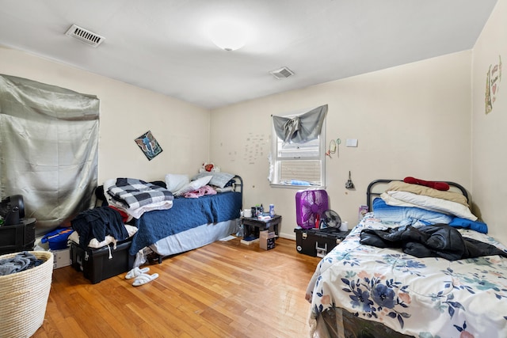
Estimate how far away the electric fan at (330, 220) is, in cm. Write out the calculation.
Edge pixels: (320, 219), (341, 219)
Actual size across the line of sight ≈ 27.0 cm
Apparent size = 341 - 320 = 21 px
Focal length ≈ 210 px
Distance from the camera = focal length * actual size / apparent size = 210 * 27.0 / 21 = 270.0 cm
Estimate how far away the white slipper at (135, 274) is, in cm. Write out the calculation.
Edge pixels: (125, 277), (148, 267)
Actual size across the line of sight ≈ 26.6 cm
Apparent size = sqrt((148 - 125)^2 + (277 - 267)^2) = 25 px
Distance from the camera = focal length * actual size / apparent size = 210 * 26.6 / 25 = 223.4 cm
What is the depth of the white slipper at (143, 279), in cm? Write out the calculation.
Edge pixels: (132, 284), (159, 275)
Actual size across the line of sight ≈ 28.3 cm
Apparent size = sqrt((159 - 132)^2 + (284 - 275)^2) = 28 px
Distance from the camera = focal length * actual size / apparent size = 210 * 28.3 / 28 = 212.2 cm
